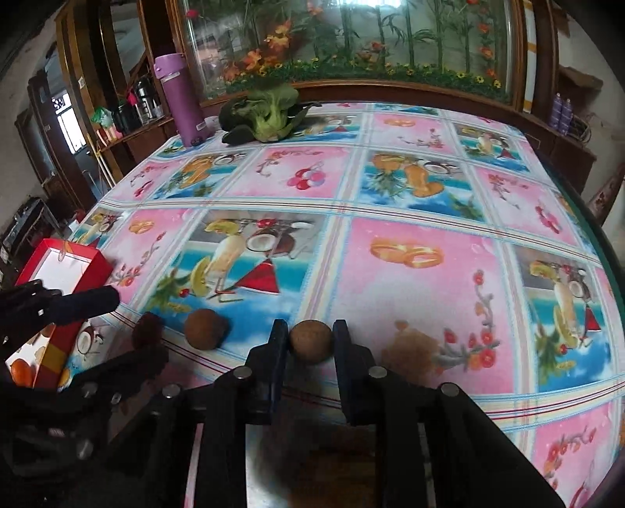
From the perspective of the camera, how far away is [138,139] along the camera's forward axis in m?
1.12

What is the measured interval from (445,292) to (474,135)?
13.40 inches

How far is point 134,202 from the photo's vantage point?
0.960 feet

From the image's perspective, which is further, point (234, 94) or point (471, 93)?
point (234, 94)

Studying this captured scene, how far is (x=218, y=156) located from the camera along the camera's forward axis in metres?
0.34

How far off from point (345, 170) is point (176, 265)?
0.643 ft

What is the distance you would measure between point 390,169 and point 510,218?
143mm

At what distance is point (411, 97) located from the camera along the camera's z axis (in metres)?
0.84

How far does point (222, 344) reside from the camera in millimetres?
135

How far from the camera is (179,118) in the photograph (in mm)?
371

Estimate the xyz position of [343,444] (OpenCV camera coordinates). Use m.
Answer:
(0.016, 0.087, 0.092)

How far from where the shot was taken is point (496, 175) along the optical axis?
0.23 meters

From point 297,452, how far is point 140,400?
107 mm

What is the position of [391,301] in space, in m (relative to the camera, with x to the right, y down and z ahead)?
(0.050, 0.023, 0.141)

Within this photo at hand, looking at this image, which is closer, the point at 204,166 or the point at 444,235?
the point at 444,235

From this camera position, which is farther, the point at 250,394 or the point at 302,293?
the point at 302,293

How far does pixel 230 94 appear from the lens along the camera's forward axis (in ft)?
3.42
